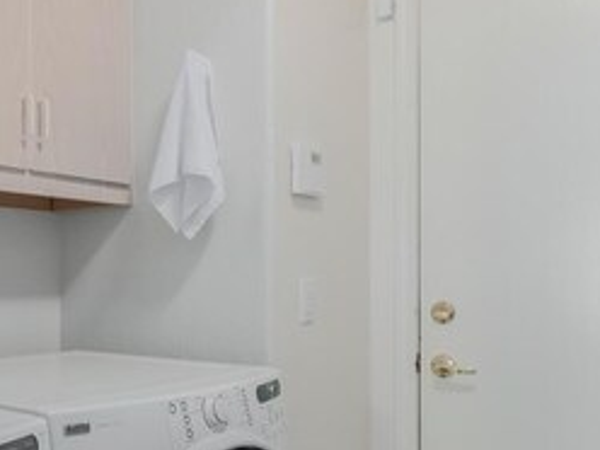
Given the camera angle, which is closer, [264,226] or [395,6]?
[264,226]

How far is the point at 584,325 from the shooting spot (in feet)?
6.93

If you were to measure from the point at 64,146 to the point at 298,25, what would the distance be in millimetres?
693

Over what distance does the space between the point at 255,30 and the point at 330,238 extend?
61 cm

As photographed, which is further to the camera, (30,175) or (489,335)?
(489,335)

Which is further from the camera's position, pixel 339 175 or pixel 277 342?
pixel 339 175

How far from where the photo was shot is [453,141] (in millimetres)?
2284

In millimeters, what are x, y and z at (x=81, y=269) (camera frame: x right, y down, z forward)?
(-635, 129, 2030)

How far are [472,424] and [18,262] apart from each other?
4.48 feet

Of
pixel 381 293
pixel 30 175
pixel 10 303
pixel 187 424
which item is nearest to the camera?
pixel 187 424

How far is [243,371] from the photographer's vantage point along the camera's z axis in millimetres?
1569

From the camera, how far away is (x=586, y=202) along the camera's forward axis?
2132 mm

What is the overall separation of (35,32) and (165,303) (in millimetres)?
753

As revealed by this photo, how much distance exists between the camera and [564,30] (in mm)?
2181

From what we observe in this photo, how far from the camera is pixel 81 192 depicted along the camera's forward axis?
1748mm

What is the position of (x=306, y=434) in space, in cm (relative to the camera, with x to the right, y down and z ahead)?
(1, 55, 192)

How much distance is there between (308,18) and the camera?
2025 millimetres

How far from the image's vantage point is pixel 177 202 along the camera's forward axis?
1805 mm

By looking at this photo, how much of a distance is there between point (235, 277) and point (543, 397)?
914mm

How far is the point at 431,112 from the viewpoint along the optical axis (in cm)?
232

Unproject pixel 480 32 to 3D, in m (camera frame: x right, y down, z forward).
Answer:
(0.47, -0.53, 2.27)

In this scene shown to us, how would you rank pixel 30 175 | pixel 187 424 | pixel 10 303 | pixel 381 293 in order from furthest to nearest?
pixel 381 293 > pixel 10 303 > pixel 30 175 > pixel 187 424

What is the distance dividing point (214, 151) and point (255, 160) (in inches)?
4.4
